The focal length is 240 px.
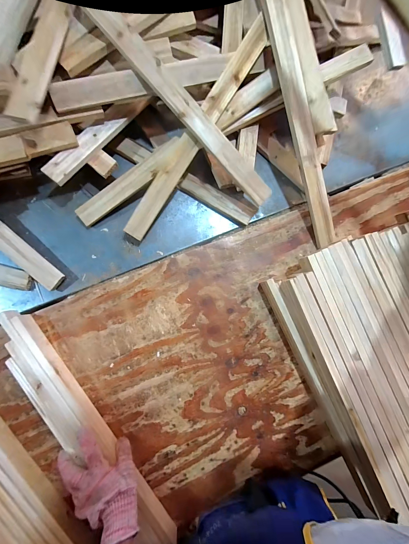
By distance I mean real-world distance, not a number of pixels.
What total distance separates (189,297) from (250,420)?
0.278 meters

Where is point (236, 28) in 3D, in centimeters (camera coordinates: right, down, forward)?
(6.5, -50.0, 49.3)

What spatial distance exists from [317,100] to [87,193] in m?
0.509

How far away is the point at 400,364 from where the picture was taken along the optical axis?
0.447 m

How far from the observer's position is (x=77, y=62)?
1.384 ft

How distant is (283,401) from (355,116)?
2.298 feet

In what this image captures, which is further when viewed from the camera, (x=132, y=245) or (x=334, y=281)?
(x=132, y=245)

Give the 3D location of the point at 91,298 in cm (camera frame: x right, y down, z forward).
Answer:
(-22.8, 5.3, 48.5)

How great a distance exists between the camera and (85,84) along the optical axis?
0.427 meters

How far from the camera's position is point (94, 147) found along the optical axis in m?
0.472

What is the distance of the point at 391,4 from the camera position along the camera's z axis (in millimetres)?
318

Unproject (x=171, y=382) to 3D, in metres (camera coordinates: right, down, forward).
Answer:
(-0.066, 0.223, 0.484)

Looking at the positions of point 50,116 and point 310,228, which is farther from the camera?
point 310,228

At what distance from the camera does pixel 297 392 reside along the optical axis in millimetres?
502

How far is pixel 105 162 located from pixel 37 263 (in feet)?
0.780

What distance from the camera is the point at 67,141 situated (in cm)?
44.7

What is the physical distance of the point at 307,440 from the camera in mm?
494

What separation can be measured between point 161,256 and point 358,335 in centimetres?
41.4

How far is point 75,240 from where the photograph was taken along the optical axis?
0.509 m

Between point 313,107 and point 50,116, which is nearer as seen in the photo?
point 50,116

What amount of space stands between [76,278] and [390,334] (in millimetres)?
624
